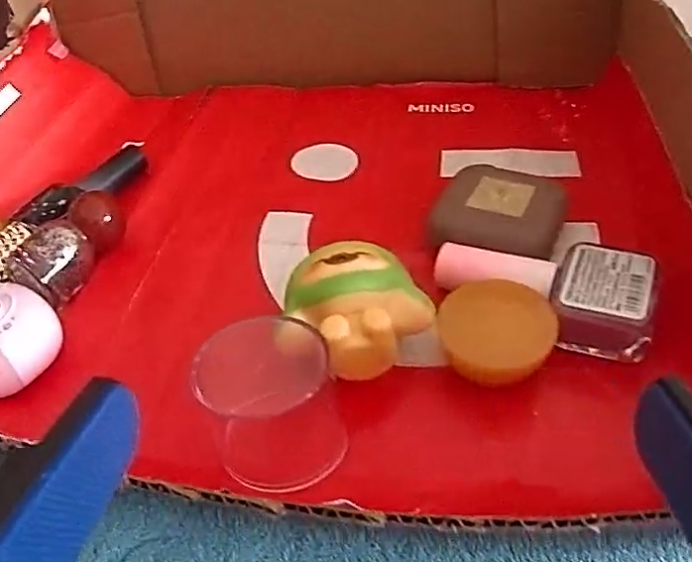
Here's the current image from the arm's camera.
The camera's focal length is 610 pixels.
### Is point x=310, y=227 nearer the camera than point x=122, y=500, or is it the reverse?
point x=122, y=500

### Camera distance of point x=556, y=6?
28.2 cm

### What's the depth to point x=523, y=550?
14.8 cm

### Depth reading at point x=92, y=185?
26.8 cm

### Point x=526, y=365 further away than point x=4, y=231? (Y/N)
N

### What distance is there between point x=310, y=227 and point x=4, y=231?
13.7 cm

